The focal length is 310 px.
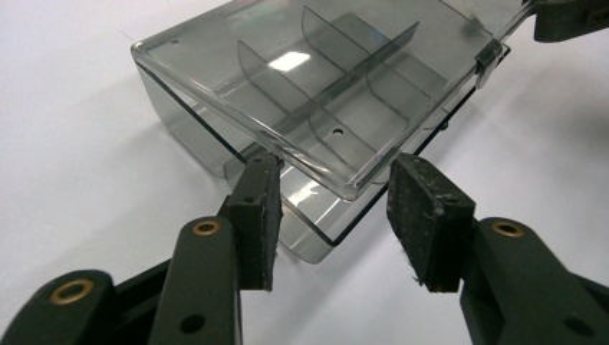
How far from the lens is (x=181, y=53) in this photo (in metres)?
0.146

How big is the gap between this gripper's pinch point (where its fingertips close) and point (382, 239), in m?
0.071

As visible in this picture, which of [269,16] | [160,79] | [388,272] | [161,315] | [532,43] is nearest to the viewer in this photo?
[161,315]

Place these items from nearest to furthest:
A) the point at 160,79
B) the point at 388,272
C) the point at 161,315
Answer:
the point at 161,315 → the point at 160,79 → the point at 388,272

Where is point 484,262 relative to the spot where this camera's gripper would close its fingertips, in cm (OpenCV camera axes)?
(2.5, 1.6, -5.1)

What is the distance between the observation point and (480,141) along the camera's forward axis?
0.212m

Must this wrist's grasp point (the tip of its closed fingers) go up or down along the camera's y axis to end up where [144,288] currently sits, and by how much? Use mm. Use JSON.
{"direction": "down", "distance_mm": 22}

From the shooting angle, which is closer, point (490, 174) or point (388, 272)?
point (388, 272)

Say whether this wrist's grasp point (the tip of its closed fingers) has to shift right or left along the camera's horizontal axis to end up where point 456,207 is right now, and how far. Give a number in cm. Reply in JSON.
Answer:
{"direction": "right", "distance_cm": 2.3}

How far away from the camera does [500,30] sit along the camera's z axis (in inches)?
7.02

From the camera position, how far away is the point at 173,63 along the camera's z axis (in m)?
0.140

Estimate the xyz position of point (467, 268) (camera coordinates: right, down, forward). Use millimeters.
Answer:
(35, 21, 67)

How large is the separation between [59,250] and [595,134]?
35.0 cm

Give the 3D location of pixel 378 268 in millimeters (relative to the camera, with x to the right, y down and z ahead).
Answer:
(37, 48, 157)

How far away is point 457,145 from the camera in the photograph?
207mm

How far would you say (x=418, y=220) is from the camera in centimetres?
7.6

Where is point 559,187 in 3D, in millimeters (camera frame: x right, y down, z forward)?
(168, 10, 204)

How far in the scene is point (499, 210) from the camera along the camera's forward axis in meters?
0.187

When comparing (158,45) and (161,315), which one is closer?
(161,315)

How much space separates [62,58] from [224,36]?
110 millimetres

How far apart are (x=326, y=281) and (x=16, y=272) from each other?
13.5cm

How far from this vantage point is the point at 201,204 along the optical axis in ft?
0.516

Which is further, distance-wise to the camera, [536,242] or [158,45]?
[158,45]

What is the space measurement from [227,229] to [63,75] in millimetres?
185

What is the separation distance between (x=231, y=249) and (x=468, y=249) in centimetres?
5.1

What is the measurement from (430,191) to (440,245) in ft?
0.039

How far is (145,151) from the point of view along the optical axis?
0.167m
